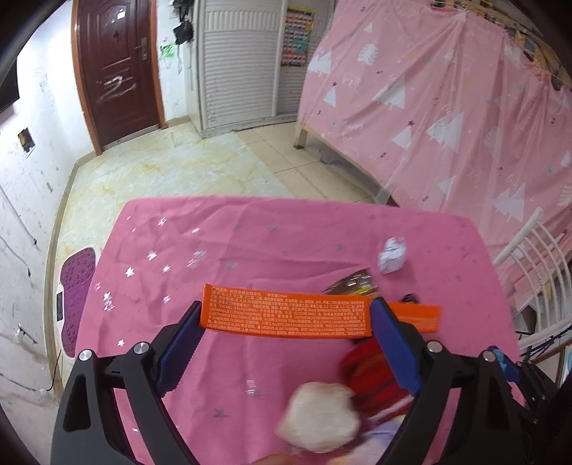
distance camera the spot at <374, 89>
Answer in inches. Just the number.
39.4

Would you say the orange box at pixel <286, 317> sits under 2.1 inches away from the camera?
No.

Please report the distance between the lens and the table at pixel <250, 222>. Answer in inches. Just the number.
9.7

Quick sanity check: the spot at <197, 189> more than 30 inches out from the camera?
Yes.

Could you estimate how far the spot at <350, 88> is from the camera, in inches? Just the number.
43.8

Taking depth into account, what's the distance between the spot at <374, 89> and the table at pixel <250, 222>, in inches? Just the number.
51.1

Give the range difference of the spot at <452, 166> relative to the spot at <109, 322>. Answer in inches. Just the number.
26.7

